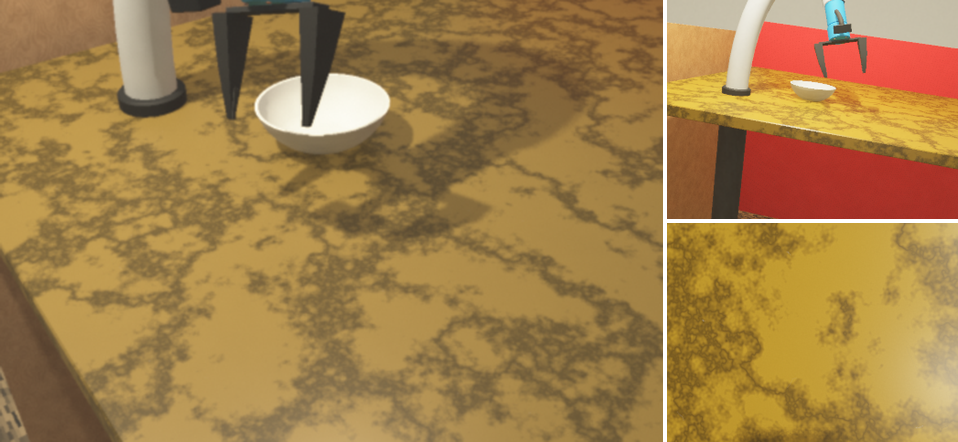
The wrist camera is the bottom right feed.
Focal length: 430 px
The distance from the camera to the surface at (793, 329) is 24 cm.
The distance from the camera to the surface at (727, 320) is 25 cm.
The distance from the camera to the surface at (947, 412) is 22 cm.
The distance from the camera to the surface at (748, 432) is 25 cm.
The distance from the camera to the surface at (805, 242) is 24 cm.
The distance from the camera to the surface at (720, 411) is 26 cm.
